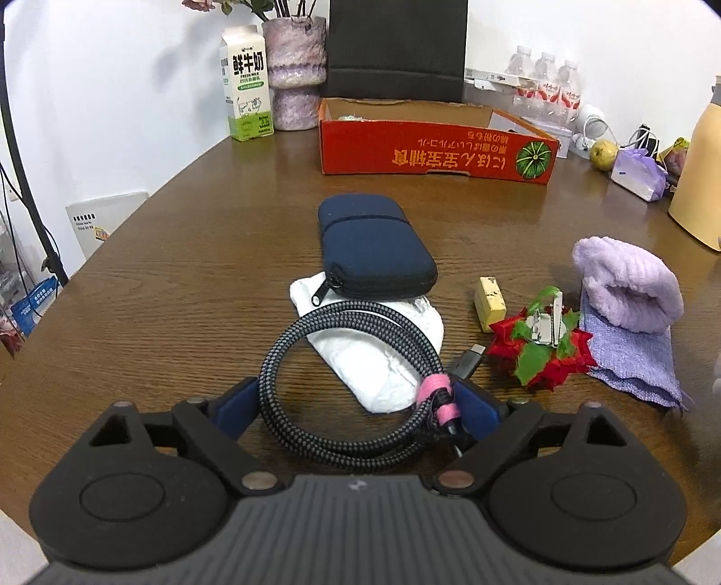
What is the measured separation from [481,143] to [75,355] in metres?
0.478

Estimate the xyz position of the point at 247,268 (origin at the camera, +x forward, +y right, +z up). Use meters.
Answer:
(0.255, -0.088, 0.025)

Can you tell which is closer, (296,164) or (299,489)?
(299,489)

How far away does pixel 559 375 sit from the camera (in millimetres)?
144

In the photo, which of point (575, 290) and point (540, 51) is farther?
point (540, 51)

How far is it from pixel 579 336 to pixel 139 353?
272mm

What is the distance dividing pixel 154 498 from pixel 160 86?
928 mm

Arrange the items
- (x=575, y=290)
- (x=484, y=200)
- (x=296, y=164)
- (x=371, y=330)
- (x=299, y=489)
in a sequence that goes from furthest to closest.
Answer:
(x=296, y=164) → (x=484, y=200) → (x=575, y=290) → (x=371, y=330) → (x=299, y=489)

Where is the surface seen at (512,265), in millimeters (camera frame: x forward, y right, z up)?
(259, 128, 29)

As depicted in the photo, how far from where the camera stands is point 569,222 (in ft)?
1.077

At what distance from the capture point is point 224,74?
496mm

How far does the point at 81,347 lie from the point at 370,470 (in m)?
0.226

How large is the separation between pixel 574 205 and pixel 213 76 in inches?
30.80

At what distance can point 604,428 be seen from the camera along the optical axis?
72mm

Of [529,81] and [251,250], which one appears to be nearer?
[251,250]

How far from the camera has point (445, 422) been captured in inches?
4.93

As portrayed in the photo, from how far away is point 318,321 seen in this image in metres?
0.168

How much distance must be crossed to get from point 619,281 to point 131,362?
1.116ft

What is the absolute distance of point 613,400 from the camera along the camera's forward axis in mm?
158

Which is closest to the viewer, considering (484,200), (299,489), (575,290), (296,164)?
(299,489)

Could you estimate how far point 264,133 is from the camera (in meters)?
0.577

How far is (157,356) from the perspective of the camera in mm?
188

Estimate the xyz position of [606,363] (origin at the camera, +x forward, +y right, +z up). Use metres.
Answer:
(0.164, 0.153, -0.039)
